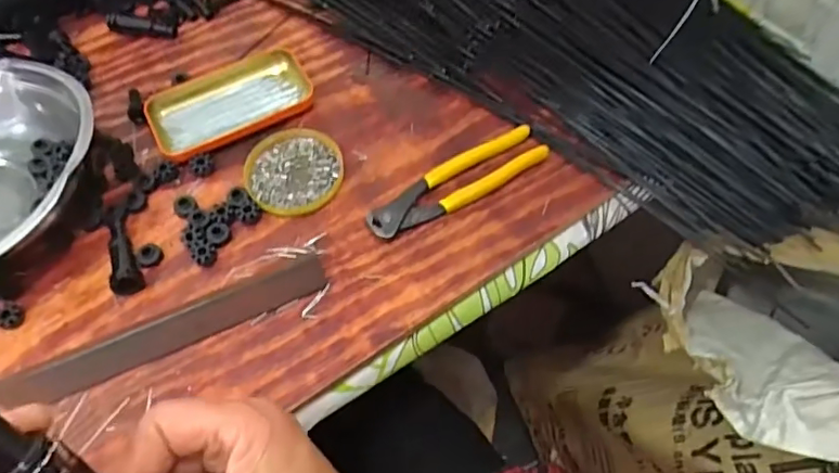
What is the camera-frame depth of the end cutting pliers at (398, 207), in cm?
51.0
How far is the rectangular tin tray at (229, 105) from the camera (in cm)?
56.1
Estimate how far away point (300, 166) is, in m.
0.52
